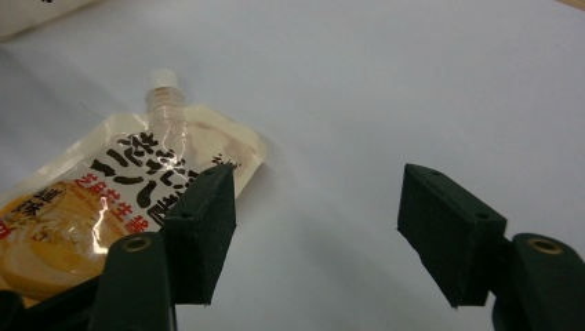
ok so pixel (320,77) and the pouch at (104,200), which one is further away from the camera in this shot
pixel (320,77)
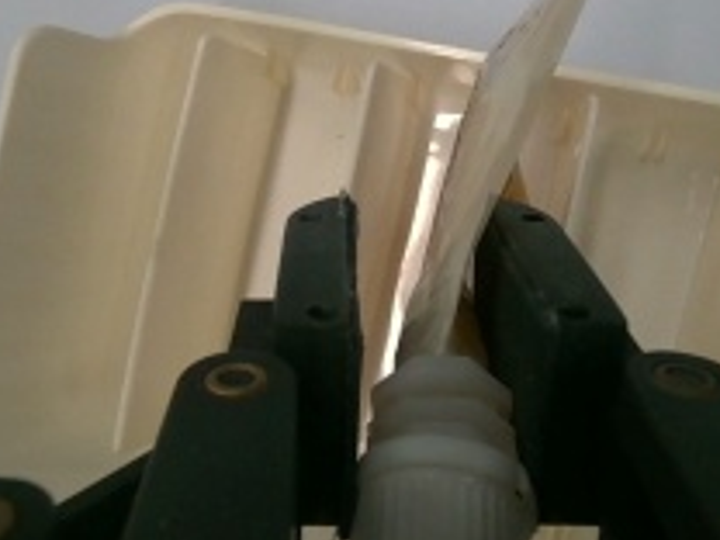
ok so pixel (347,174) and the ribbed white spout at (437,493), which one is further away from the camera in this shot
pixel (347,174)
